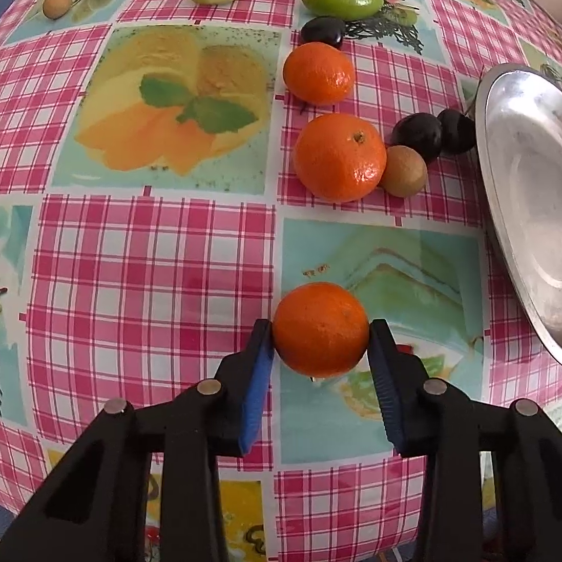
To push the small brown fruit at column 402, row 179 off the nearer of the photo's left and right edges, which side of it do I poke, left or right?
Left

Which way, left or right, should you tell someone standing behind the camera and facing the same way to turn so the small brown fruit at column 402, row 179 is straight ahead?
Right

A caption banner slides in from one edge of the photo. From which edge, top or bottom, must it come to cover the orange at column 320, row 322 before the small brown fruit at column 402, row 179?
Bottom

